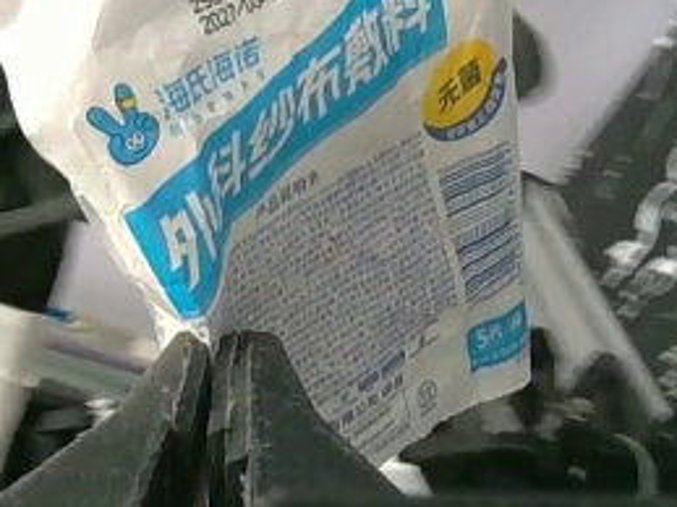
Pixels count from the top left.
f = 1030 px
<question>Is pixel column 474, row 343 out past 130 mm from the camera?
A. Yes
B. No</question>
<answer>A</answer>
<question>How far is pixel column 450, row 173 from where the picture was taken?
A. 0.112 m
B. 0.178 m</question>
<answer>B</answer>
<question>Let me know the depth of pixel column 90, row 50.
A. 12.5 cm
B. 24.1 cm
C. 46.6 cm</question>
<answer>A</answer>
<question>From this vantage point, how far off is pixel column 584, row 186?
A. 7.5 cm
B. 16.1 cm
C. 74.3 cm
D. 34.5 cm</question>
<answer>C</answer>
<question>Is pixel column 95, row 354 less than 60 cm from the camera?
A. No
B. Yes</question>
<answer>A</answer>
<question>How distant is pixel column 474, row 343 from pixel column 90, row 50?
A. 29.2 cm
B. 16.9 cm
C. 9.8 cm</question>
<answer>C</answer>
